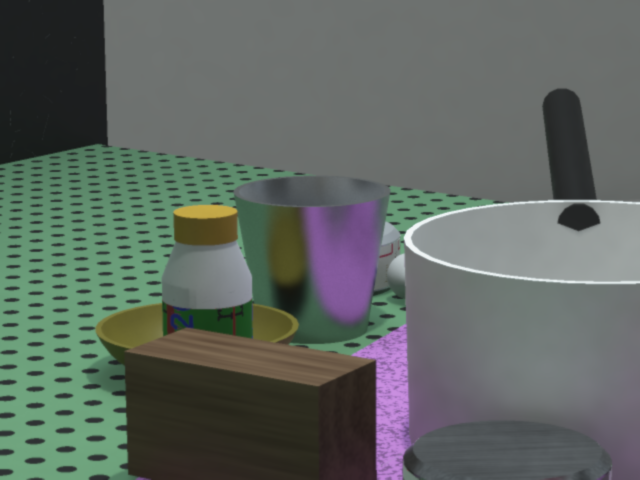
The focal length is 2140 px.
checking depth order, the cup at column 314, row 250 or the block at column 248, row 410 nearer the camera? Format: JSON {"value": "block"}
Identify the one closer to the camera: the spot at pixel column 168, row 146 or the spot at pixel column 526, row 344. Format: JSON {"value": "spot at pixel column 526, row 344"}
What distance separates the spot at pixel column 311, row 179 from the camera? Answer in m. Format: JSON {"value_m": 1.22}
Determine whether the spot at pixel column 8, row 191 is positioned at a distance of less than 1 m from the camera. Format: JSON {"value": false}
Next, the distance between the cup at column 314, row 250 and the block at column 248, row 410. Answer in m. Format: JSON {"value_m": 0.25}
In this picture, how far from the camera is the spot at pixel column 228, row 91? Answer in m. Format: JSON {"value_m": 4.64}
